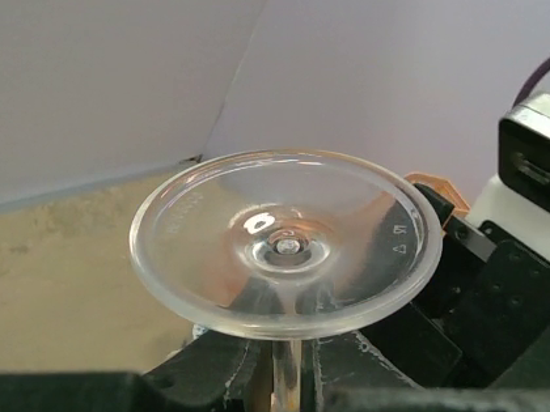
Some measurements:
### Could you estimate how much farther the surface at (478, 169) is from the camera than the surface at (538, 335) (mm)? A rough figure will do.
584 mm.

### Could you estimate how much farther the surface at (274, 117) is from the camera than the surface at (296, 318) (mm)? A rough figure will do.
876 mm.

### Could you estimate how much farther the surface at (191, 160) is from the camera than the surface at (316, 276) (mm)? A rough figure will do.
970 mm.

### Measure how far the surface at (538, 335) and the surface at (316, 276) are from each other. Report lengths in mm. A rough figure will do.
120 mm.

### Find the distance between the surface at (470, 374) and the camera. Report lengths in mm. A rough figure will do.
205 mm.

### How far are the surface at (274, 117) and the surface at (470, 374) from each other (mm)? A rough figure will do.
808 mm.

